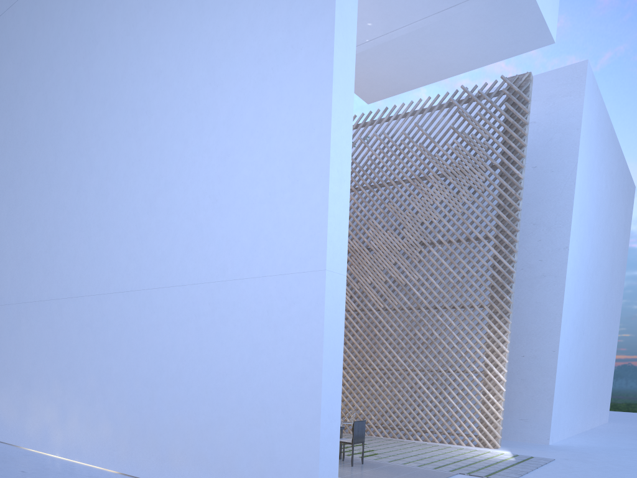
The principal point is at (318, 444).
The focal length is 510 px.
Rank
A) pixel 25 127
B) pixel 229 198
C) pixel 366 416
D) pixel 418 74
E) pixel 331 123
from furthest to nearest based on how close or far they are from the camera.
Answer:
pixel 366 416, pixel 418 74, pixel 25 127, pixel 229 198, pixel 331 123

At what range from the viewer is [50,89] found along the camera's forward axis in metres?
4.13

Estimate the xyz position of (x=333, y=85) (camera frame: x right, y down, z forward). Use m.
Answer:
(0.07, -1.79, 2.56)

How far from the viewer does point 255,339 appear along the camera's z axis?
303cm

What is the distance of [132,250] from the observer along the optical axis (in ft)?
12.1

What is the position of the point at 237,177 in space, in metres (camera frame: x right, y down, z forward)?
(-0.48, -1.57, 3.00)

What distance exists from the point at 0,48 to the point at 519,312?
6210mm

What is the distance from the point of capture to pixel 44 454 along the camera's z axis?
4.76m

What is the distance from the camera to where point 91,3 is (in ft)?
12.1

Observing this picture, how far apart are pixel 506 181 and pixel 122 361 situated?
478cm

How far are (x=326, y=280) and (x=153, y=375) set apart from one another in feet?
5.27

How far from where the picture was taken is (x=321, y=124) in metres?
2.62

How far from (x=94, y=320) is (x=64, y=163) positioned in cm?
130

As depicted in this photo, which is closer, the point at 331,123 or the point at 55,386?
the point at 331,123

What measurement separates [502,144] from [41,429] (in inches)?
229

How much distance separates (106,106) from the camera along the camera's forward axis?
3.71 m

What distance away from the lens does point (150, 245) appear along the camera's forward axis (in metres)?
3.55

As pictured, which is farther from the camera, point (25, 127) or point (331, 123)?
point (25, 127)

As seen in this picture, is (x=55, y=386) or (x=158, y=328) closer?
(x=158, y=328)

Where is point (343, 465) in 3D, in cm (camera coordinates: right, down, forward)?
(23, 19, 468)

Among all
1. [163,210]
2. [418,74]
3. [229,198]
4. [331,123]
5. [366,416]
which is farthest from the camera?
[366,416]

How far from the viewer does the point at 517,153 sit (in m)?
5.74

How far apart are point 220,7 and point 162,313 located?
1.80 metres
